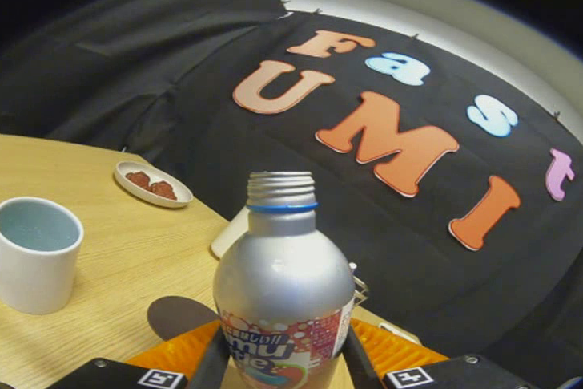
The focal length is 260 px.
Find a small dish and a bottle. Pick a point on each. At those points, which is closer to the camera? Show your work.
Small dish: pixel (127, 167), depth ≈ 53.6 cm
Bottle: pixel (283, 275), depth ≈ 9.4 cm
Comparison: 9.4 < 53.6
Closer: bottle
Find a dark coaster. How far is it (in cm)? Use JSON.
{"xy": [177, 314], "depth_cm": 27.5}
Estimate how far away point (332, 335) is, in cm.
10.4
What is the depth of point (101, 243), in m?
0.286
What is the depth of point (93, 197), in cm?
36.3
